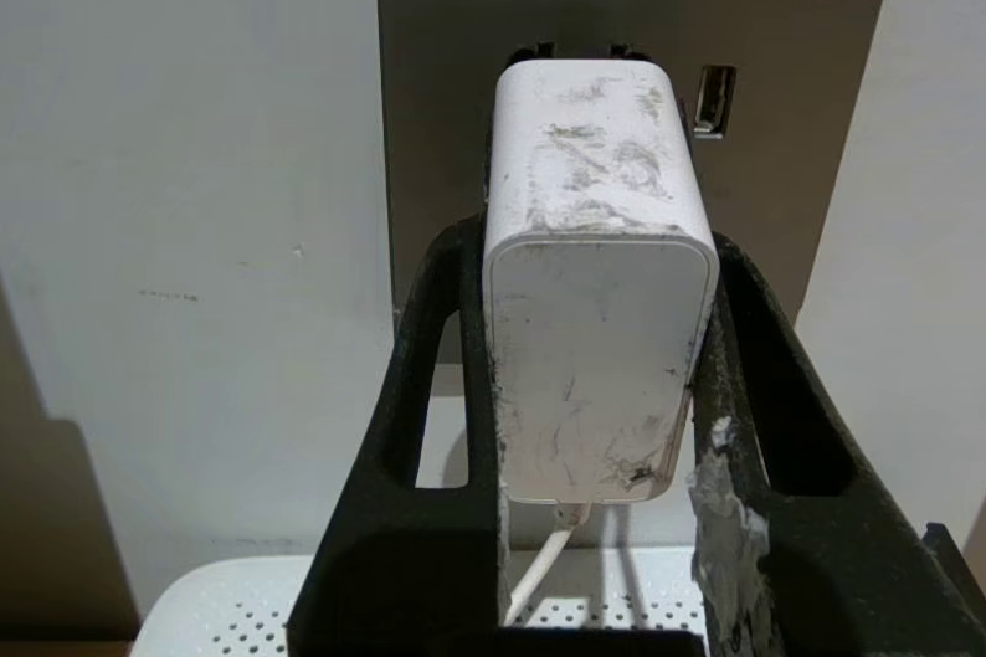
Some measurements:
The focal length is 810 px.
Seen from the camera, of the adapter at (594, 321) and the wall socket at (776, 160) the further one is the wall socket.
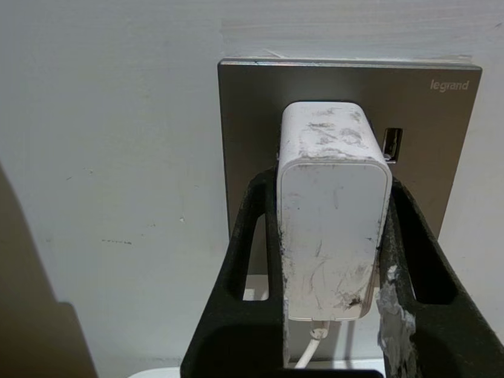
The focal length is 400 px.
Seen from the camera, of the grey wall socket at (435, 134) and the white adapter at (333, 218) the further one is the grey wall socket.
